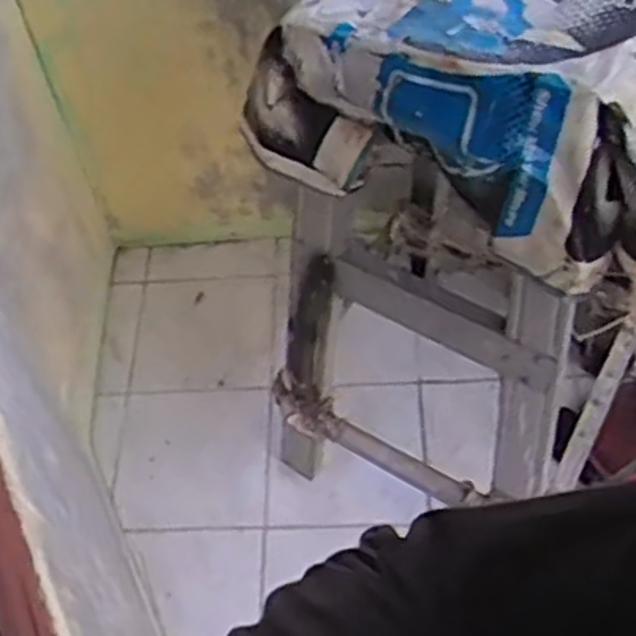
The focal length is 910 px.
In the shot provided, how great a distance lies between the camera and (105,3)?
1.624 metres

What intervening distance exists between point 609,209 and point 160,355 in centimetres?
120.3

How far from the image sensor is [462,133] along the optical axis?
89.7 centimetres

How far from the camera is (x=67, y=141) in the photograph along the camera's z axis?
6.086 feet

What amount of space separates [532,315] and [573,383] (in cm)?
73.6

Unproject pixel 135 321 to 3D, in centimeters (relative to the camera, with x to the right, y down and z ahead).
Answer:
(-40.1, 0.9, 198.8)

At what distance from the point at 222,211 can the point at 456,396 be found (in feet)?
2.195

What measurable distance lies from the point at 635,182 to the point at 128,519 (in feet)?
3.787

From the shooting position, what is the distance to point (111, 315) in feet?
6.596

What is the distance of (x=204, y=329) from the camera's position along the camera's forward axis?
75.77 inches

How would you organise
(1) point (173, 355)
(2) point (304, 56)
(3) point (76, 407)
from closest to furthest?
(2) point (304, 56) < (3) point (76, 407) < (1) point (173, 355)

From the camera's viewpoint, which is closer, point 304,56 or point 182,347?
point 304,56

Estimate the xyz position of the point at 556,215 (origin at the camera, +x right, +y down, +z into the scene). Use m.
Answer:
(0.236, -0.102, 0.915)

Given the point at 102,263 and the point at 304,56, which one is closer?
the point at 304,56

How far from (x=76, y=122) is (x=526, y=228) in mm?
1207

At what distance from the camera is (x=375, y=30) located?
2.982ft

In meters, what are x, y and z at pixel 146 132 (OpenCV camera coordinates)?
(-0.361, -0.391, 1.883)

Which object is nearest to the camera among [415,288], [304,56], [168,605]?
[304,56]

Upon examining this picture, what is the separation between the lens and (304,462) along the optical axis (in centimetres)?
172.8

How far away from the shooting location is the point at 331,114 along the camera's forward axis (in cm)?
100.7

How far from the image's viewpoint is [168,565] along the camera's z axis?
1.667 meters

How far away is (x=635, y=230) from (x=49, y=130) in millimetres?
1241
